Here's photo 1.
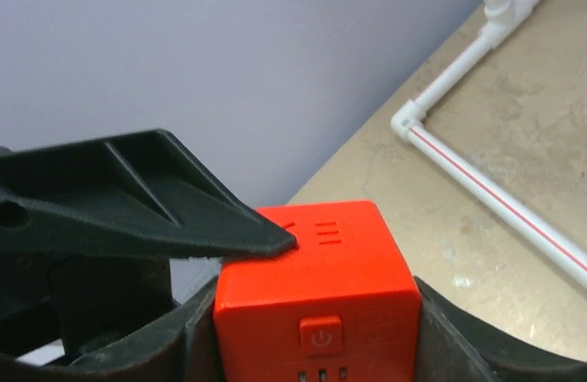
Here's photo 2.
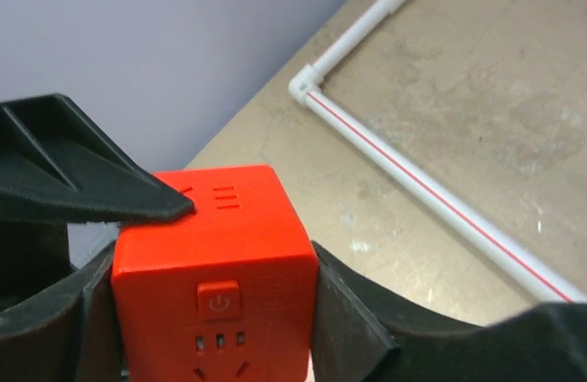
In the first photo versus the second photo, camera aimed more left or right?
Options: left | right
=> left
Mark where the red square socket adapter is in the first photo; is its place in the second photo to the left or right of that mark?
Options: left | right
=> left
